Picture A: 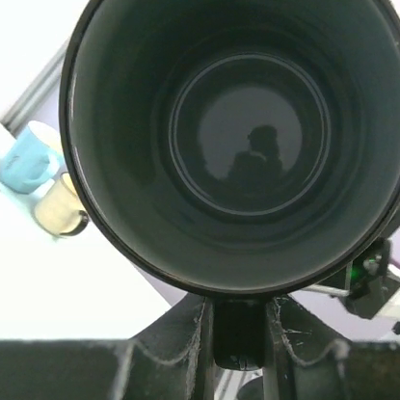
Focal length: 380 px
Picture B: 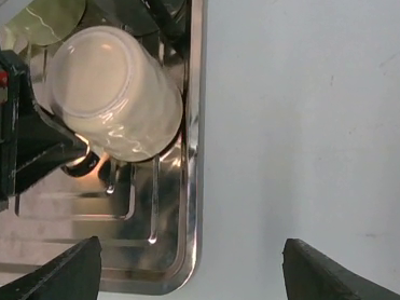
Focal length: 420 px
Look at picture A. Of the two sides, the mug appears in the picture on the left.
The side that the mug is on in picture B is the left.
